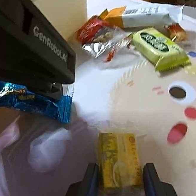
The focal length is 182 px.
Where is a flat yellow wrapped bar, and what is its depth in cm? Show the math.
Position in the image: (118, 160)
Opposite edges: (98, 161), (138, 156)
Span in pixels = √((138 − 98)² + (161 − 156)²) = 40 px
Real span ≈ 2.9 cm
Depth = focal length × real span ÷ span in pixels = 182 × 2.9 ÷ 40 = 13.2 cm
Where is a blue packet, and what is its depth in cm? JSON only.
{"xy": [37, 104], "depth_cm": 14.2}
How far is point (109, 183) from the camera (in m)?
0.117
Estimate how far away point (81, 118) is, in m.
0.165
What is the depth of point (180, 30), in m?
0.205
